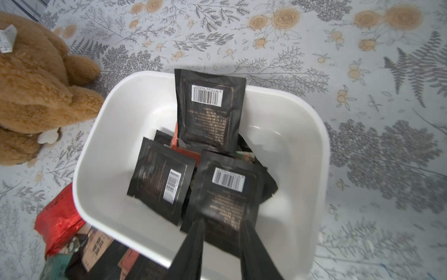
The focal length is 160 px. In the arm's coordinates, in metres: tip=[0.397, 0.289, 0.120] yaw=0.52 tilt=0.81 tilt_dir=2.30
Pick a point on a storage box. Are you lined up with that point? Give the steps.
Storage box: pixel (109, 145)
Spot straight below the gripper: (237, 216)
Gap right in the image ≈ -0.158 m
Gap up in the image ≈ 0.074 m
Image right, in the arm's axes = (cos(yaw), sin(yaw)) = (cos(0.52), sin(0.52)) = (0.868, 0.497)
Image up, in the arm's axes = (-sin(yaw), cos(yaw)) = (-0.497, 0.868)
Move = gap right × image right + gap up × image up = -0.158 × (0.868, 0.497) + 0.074 × (-0.497, 0.868) = (-0.174, -0.014) m
New position = tip + move = (0.397, 0.289) + (-0.174, -0.014) = (0.223, 0.275) m
Distance to move = √((-0.174)² + (-0.014)²) = 0.175 m
Lined up (within 0.02 m)? 0.175 ≥ 0.02, so no
